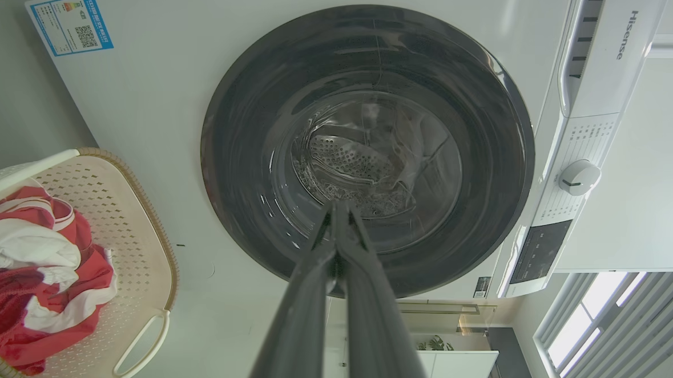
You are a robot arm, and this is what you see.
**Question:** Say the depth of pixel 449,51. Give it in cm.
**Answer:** 33

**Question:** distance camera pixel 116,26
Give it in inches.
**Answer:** 14

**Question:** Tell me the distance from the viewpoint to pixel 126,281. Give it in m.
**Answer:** 0.46

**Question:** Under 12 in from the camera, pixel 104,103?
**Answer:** No

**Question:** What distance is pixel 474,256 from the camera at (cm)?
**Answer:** 45

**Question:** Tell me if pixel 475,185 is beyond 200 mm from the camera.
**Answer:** Yes

